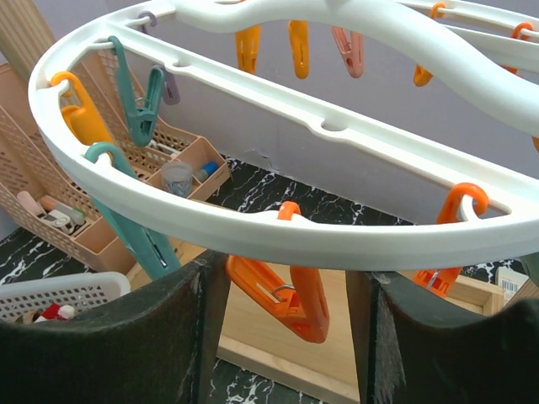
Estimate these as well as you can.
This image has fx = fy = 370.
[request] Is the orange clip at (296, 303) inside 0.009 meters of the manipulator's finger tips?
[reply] No
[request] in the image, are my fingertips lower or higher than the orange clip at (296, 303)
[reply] Higher
